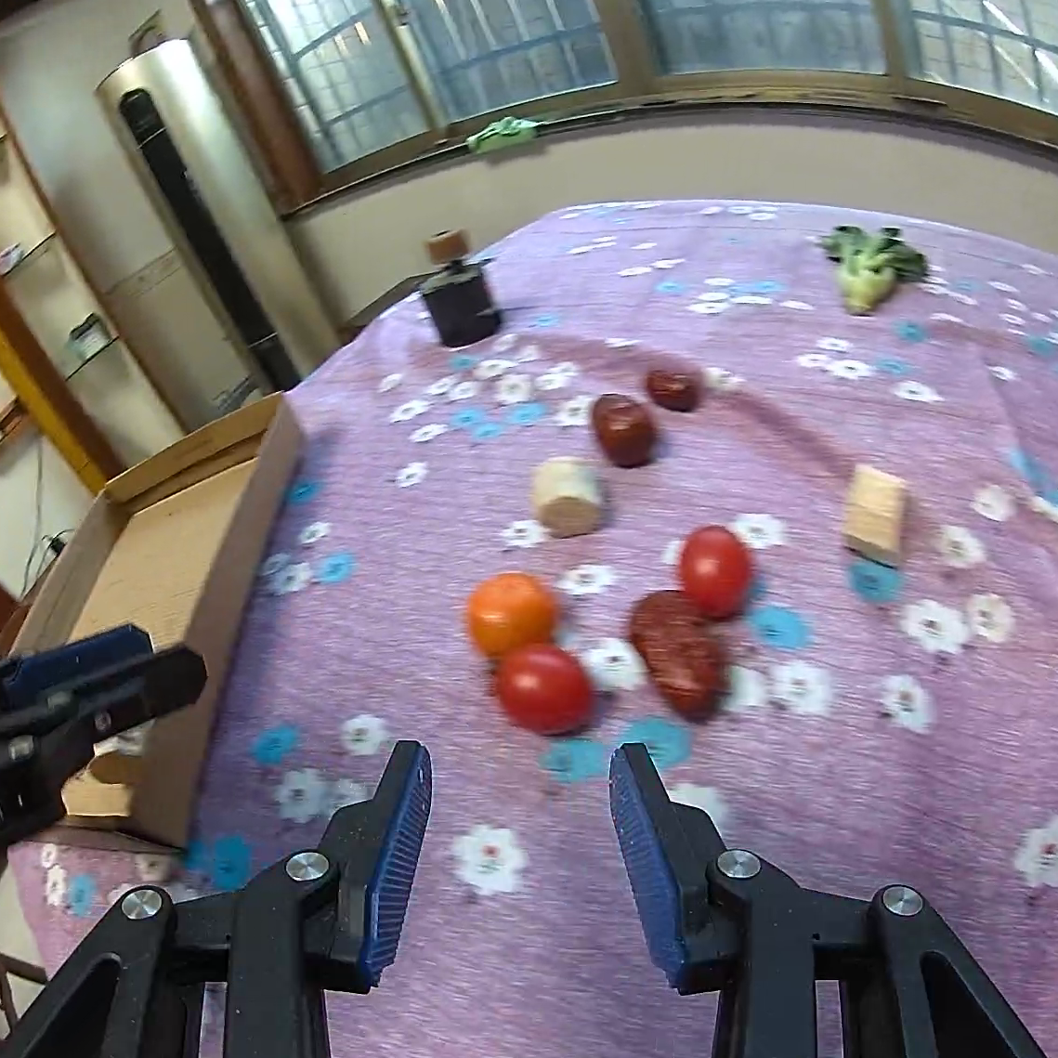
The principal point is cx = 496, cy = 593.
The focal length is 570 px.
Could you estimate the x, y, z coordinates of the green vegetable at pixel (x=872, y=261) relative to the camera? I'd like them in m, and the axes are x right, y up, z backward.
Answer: (0.266, 0.259, -0.304)
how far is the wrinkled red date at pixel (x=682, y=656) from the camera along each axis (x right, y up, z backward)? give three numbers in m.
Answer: (0.052, -0.014, -0.171)
